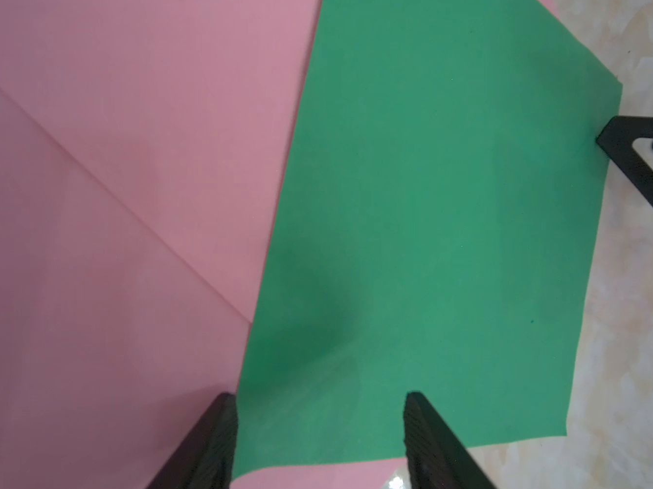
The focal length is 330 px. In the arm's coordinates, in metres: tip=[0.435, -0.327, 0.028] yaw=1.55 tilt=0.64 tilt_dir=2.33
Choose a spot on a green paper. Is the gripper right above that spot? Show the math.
Green paper: at (430, 261)
Going straight down, the gripper lands at: (305, 391)
Offset right in the picture ≈ 0.051 m
Offset up in the picture ≈ 0.036 m
Picture right, in the arm's axes = (cos(yaw), sin(yaw)) = (cos(1.55), sin(1.55)) = (0.021, 1.000)
Picture up, in the arm's axes = (-sin(yaw), cos(yaw)) = (-1.000, 0.021)
Move = offset right × picture right + offset up × picture up = 0.051 × (0.021, 1.000) + 0.036 × (-1.000, 0.021) = (-0.035, 0.052) m
New position = tip + move = (0.435, -0.327) + (-0.035, 0.052) = (0.400, -0.275) m
Length of the move = √((-0.035)² + 0.052²) = 0.063 m
Lined up (within 0.02 m)? 0.063 ≥ 0.02, so no
